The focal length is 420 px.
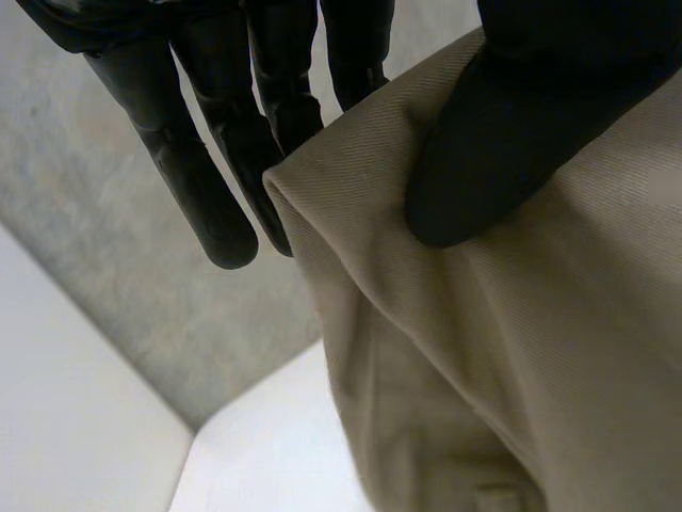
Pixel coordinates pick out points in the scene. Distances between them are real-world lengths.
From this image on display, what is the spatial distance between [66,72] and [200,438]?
1.651 feet

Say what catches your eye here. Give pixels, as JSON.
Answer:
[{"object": "shorts", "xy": [512, 341]}]

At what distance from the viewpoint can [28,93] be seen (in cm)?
50.4

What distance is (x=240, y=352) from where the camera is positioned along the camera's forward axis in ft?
2.007

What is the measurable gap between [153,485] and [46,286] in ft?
0.940

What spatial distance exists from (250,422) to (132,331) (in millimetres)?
216

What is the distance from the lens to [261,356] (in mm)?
616

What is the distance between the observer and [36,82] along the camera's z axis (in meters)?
0.502

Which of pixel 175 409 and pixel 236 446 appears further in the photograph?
pixel 175 409

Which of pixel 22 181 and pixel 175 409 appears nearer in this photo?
pixel 22 181

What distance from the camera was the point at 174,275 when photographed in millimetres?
576

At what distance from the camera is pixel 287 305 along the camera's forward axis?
60.5cm

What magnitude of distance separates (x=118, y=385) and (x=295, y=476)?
11.79 inches

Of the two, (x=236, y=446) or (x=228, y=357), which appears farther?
(x=228, y=357)

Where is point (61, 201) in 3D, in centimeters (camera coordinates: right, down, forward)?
(-36.3, -7.6, 53.6)

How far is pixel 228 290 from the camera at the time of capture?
59.0 centimetres

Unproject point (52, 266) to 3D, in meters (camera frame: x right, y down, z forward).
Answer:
(-0.385, 0.009, 0.552)

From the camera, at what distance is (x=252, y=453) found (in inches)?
18.23
